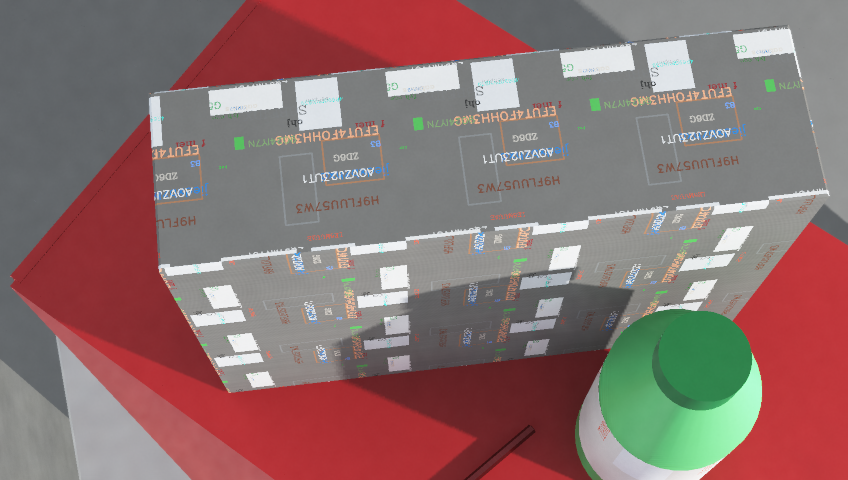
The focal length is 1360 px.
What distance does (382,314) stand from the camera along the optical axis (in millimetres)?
482

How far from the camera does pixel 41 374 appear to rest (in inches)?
67.64

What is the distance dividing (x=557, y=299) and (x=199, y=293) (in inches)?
5.22

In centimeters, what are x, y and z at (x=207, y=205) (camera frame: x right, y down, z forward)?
(-6.7, -1.1, 41.7)

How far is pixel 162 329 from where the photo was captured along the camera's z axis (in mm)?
572

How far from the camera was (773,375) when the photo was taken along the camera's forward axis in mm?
566

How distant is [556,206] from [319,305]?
0.310 ft

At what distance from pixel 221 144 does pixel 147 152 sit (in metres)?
0.185

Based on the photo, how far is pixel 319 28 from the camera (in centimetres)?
62.0

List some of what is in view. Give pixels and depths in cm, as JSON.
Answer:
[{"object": "bottle", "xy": [669, 399], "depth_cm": 44.6}]

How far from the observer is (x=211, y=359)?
0.510 metres

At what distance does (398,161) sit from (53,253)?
223 mm

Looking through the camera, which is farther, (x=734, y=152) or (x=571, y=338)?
(x=571, y=338)

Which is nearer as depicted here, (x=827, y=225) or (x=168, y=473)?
(x=168, y=473)

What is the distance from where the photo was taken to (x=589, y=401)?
51.1 centimetres

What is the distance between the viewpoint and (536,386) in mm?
564

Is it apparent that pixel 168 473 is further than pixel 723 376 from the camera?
Yes

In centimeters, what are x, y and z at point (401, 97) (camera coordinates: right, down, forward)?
(-0.7, -4.5, 43.0)
